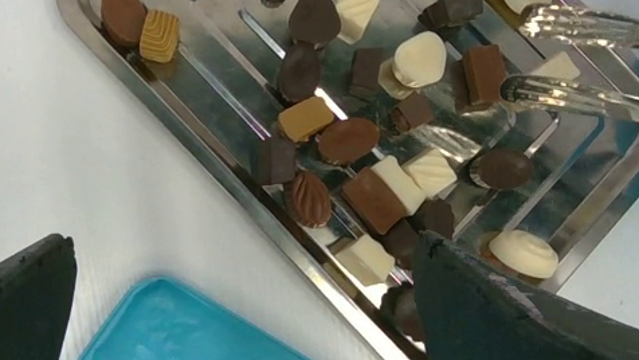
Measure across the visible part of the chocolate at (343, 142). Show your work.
Real size ≈ 4.0 cm
Endpoints: (317, 158), (375, 124)
Apparent size = √((375 - 317)² + (158 - 124)²) = 67 px
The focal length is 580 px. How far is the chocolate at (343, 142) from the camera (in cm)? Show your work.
Distance = focal length × real size / apparent size = 580 × 4.0 / 67 = 34.6 cm
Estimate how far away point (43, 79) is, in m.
0.34
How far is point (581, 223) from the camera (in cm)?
36.0
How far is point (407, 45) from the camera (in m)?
0.35
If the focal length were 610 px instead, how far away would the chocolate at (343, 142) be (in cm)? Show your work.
Distance = focal length × real size / apparent size = 610 × 4.0 / 67 = 36.4 cm
